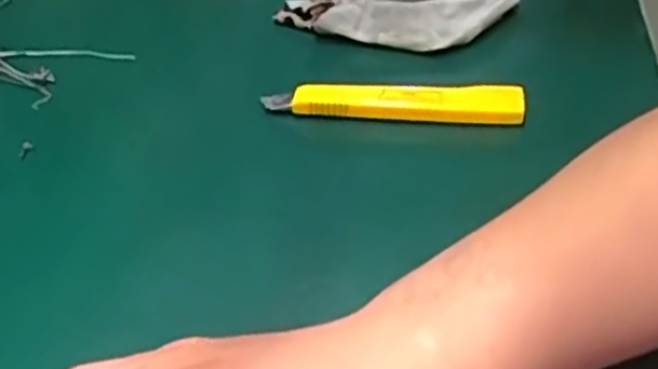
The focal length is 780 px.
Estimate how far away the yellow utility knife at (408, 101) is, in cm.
39.2
